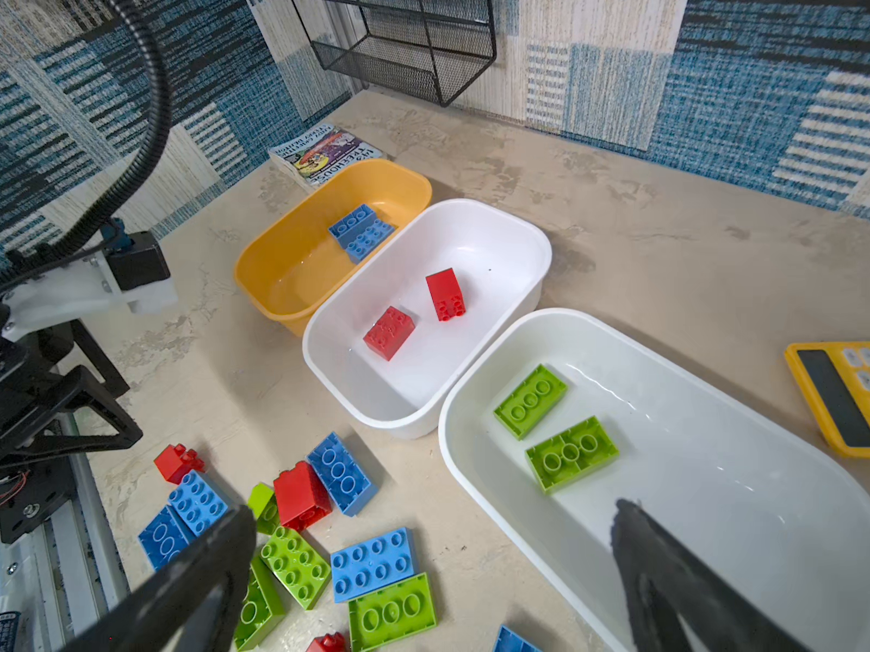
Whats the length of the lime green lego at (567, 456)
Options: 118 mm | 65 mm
65 mm
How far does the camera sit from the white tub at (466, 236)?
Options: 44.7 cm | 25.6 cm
44.7 cm
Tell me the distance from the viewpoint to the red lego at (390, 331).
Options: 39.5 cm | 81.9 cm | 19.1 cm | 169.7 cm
39.5 cm
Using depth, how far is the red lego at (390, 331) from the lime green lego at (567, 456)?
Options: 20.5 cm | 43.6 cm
20.5 cm
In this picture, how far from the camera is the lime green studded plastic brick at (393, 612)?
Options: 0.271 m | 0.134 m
0.271 m
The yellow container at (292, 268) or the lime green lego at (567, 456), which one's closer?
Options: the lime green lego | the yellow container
the lime green lego
